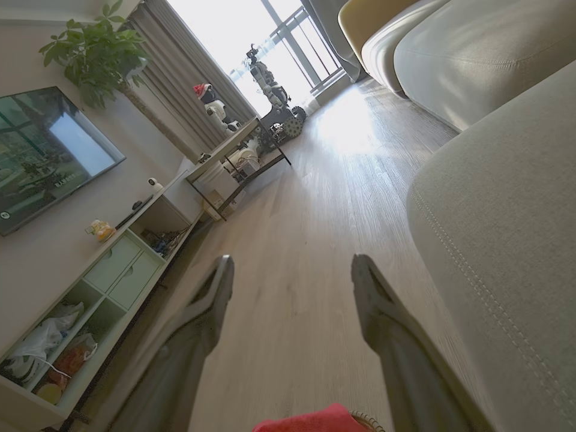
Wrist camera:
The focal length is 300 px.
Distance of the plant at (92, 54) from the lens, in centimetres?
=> Close to 254.3 cm.
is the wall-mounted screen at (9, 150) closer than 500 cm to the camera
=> yes
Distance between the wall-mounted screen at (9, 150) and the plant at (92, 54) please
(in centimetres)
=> Roughly 121.4 cm.
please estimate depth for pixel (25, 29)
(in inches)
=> It's 99.6 in away.
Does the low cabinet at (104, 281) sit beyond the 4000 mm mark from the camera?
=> no
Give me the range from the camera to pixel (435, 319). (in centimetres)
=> The depth is 62.2 cm.
